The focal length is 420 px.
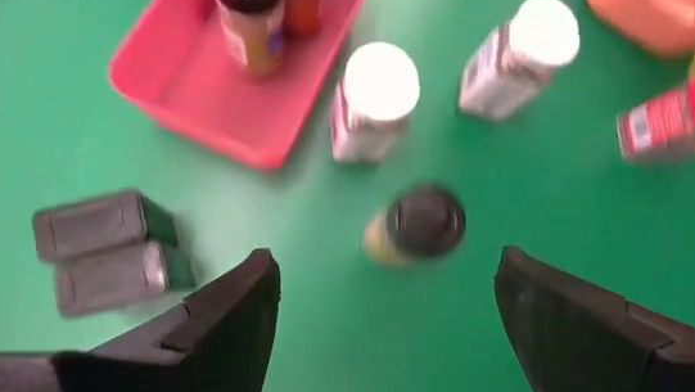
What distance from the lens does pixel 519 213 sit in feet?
1.20

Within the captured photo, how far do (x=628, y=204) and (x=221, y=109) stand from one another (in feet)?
1.24

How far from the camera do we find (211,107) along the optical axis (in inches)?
13.43

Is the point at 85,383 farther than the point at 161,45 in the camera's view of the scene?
No

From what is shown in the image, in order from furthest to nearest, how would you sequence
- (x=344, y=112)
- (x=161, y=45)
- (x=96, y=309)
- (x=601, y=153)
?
1. (x=601, y=153)
2. (x=161, y=45)
3. (x=344, y=112)
4. (x=96, y=309)

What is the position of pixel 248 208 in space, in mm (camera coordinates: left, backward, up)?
(78, -331, -10)

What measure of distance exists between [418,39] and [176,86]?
0.22 meters

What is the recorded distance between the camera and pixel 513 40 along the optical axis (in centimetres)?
28.3

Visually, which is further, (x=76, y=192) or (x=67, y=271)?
(x=76, y=192)

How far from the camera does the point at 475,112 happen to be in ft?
1.20

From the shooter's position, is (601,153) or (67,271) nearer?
(67,271)

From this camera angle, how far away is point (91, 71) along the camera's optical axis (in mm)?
333

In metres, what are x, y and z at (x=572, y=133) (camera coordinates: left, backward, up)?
(-0.213, -0.391, 0.060)

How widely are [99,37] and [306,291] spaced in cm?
26.7

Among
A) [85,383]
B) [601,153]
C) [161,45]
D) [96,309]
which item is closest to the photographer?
[85,383]

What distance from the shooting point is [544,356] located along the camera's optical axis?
0.271ft

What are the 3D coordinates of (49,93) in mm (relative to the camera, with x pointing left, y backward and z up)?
(234, -324, 81)

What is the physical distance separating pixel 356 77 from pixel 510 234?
20.4 centimetres

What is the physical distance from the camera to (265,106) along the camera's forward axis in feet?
1.14

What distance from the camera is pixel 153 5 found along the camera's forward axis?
0.917 ft

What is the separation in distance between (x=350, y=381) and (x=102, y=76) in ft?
1.02

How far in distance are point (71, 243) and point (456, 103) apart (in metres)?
0.31

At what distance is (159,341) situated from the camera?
6.0 cm
